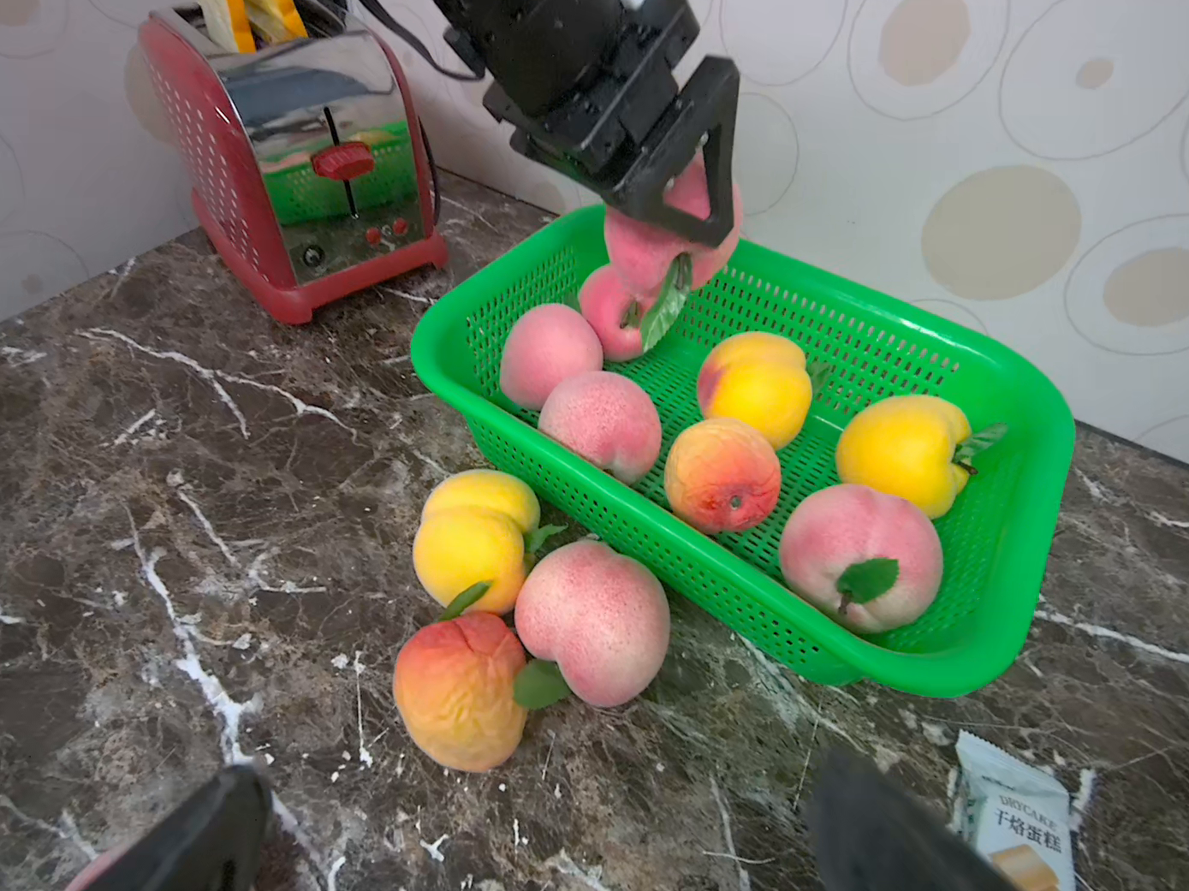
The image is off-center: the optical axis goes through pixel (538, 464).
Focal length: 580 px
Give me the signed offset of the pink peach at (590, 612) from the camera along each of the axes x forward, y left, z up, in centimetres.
(28.8, -2.3, -7.1)
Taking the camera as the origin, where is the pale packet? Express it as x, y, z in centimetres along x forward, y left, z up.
(28.8, -23.5, -16.5)
